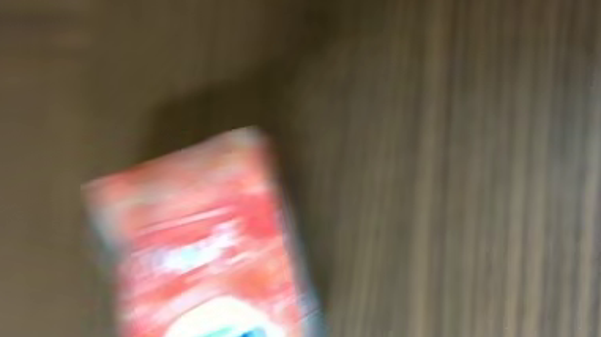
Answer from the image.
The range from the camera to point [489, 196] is 15.8 cm.
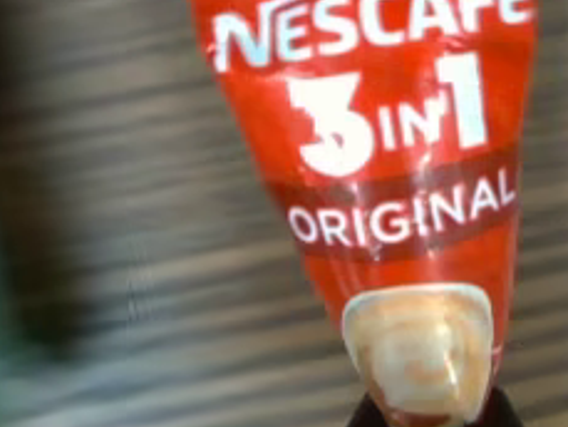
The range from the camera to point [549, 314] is 9.3 cm.
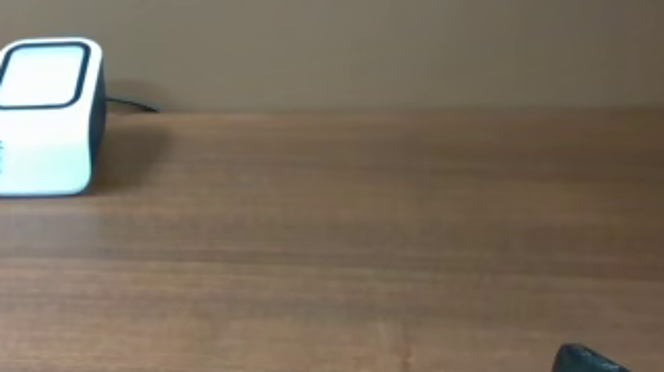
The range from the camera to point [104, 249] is 43.1 cm.
